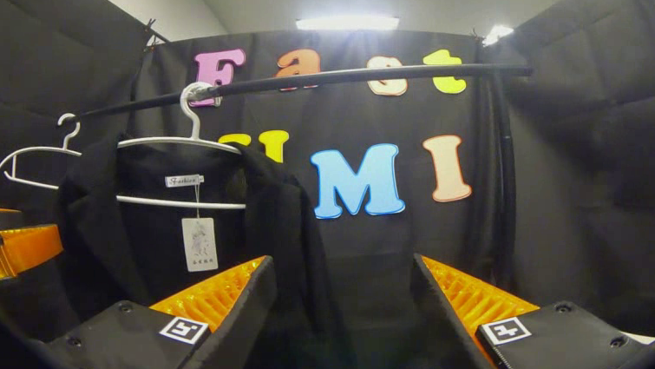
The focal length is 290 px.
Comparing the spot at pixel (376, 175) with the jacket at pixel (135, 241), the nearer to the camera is the jacket at pixel (135, 241).
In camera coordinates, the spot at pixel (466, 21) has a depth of 90 in.
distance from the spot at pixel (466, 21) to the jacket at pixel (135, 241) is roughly 134 in
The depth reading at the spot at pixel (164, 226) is 14 in.
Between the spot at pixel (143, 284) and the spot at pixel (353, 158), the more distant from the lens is the spot at pixel (353, 158).
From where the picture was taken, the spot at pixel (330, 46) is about 46 in away.
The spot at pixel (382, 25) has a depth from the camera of 93 in.
